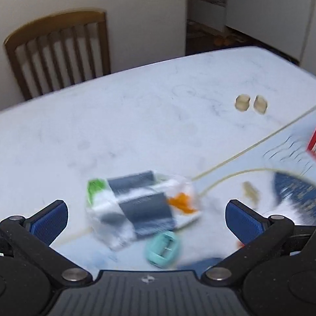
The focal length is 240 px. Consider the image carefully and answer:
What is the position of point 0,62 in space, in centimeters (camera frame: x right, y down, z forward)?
(-68.3, -40.7, 84.2)

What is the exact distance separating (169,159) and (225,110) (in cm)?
15.1

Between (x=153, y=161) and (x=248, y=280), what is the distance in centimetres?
27.3

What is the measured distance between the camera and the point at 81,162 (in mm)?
327

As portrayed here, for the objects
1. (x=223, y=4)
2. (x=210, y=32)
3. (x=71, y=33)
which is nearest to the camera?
(x=71, y=33)

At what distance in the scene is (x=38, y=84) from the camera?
0.936 m

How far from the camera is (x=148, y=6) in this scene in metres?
1.071

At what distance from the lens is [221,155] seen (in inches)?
13.15

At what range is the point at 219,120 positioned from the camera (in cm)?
38.5

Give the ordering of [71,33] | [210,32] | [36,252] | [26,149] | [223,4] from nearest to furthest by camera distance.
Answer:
[36,252]
[26,149]
[71,33]
[223,4]
[210,32]

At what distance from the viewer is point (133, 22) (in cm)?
109.0

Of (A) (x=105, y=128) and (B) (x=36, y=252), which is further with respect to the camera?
(A) (x=105, y=128)

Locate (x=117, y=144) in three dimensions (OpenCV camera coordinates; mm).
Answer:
(-58, -20, 350)

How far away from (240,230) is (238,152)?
0.777ft

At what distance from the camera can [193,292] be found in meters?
0.055

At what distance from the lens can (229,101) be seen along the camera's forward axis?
42.0cm

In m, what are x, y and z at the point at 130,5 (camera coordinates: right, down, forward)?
(-0.126, -0.736, 1.022)

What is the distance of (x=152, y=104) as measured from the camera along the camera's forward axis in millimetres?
413

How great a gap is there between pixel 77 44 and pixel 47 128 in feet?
2.434

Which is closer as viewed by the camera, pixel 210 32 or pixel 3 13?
pixel 3 13

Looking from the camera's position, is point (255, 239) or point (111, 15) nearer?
point (255, 239)

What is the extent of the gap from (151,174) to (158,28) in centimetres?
119.3

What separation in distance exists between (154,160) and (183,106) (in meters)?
0.130
